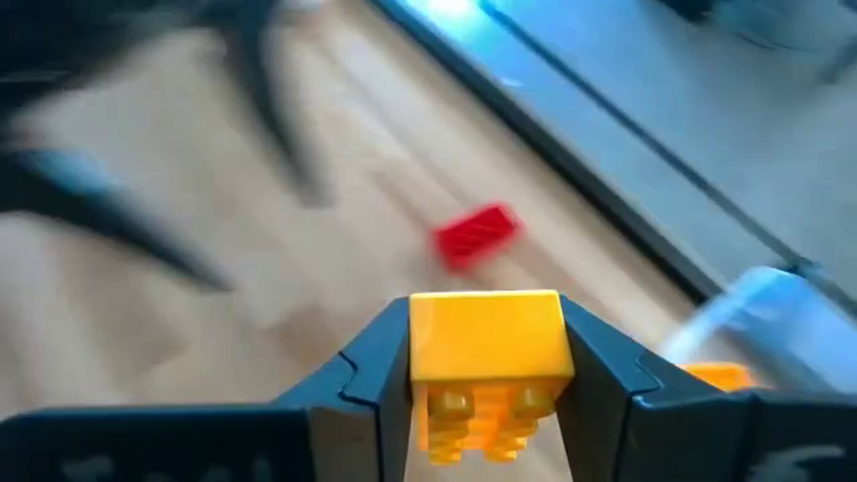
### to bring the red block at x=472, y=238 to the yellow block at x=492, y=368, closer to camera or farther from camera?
Closer.

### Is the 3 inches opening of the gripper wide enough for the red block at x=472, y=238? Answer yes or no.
Yes.

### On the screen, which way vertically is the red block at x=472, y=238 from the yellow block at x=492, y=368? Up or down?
Up.

